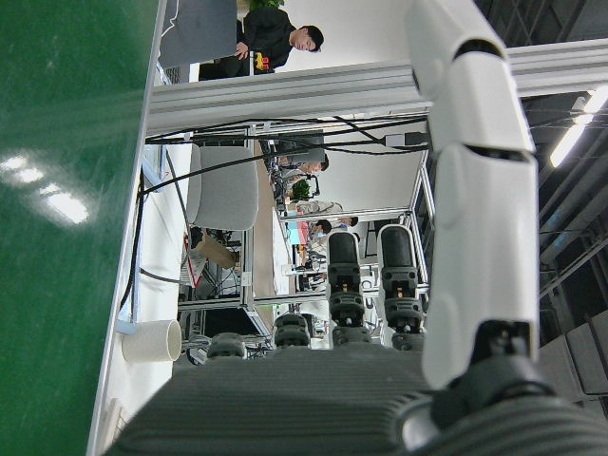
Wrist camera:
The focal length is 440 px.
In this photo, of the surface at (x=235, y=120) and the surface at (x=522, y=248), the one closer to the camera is the surface at (x=522, y=248).
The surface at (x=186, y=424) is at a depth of 10.0 centimetres.
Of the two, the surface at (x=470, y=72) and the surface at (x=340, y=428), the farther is the surface at (x=470, y=72).
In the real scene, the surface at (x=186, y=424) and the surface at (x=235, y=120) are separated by 50.5 centimetres, point to point.
